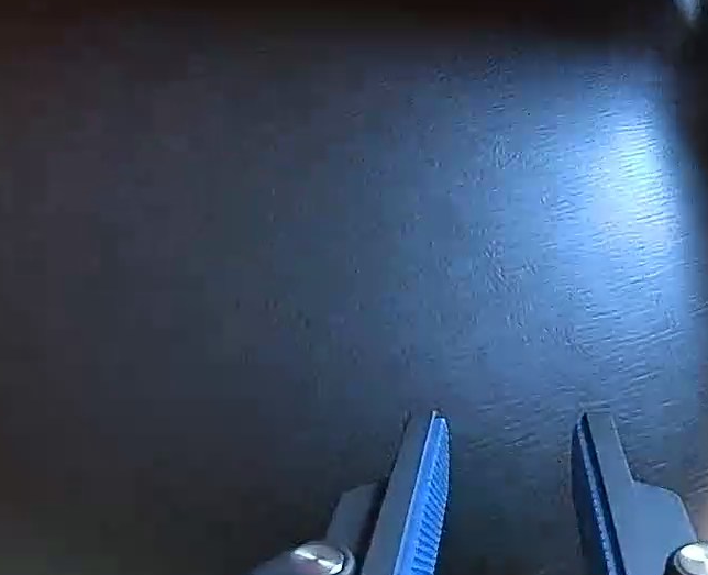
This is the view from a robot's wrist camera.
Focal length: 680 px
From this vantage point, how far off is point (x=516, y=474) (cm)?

13 centimetres

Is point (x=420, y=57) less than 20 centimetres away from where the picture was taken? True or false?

true

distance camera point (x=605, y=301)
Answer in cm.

15 centimetres

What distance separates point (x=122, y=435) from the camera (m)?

0.13 metres

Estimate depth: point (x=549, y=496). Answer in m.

0.13 metres

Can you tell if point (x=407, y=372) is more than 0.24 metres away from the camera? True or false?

false

